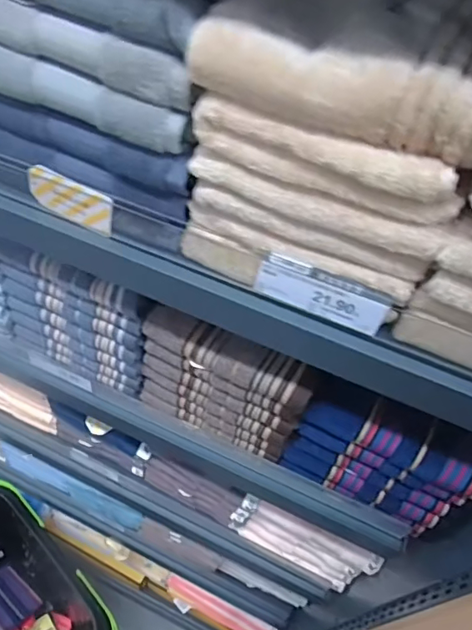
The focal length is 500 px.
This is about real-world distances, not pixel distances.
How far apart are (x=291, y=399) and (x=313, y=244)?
0.177 metres

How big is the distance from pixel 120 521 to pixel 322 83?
3.225 feet

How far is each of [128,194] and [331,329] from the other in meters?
0.199

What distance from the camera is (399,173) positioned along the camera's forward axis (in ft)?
1.079

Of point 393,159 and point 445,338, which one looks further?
point 445,338

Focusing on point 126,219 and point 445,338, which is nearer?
point 445,338

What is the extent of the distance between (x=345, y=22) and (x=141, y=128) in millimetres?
140

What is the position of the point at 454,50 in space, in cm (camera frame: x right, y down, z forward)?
(10.8, -13.1, 31.1)

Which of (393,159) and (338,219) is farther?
(338,219)

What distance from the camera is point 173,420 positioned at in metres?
0.642

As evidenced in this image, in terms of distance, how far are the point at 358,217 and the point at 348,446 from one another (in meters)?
0.258

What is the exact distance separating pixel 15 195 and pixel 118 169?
0.132 metres

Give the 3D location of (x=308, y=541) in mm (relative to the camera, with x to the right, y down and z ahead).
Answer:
(111, 340, 729)

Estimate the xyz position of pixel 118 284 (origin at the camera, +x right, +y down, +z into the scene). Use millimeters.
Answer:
(-118, -29, 505)

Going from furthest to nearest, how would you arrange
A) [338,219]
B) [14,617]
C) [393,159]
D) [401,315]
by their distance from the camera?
[14,617] > [401,315] > [338,219] > [393,159]

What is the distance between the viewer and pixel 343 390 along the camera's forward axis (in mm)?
500

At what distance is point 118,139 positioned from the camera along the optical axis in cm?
39.8

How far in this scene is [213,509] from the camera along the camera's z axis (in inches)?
31.69

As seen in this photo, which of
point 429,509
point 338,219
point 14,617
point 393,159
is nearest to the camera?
point 393,159

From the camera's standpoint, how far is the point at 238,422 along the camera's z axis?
578mm

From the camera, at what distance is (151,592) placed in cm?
119.4

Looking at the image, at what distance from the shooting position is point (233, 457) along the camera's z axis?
0.642 meters

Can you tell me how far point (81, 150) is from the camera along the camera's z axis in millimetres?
415
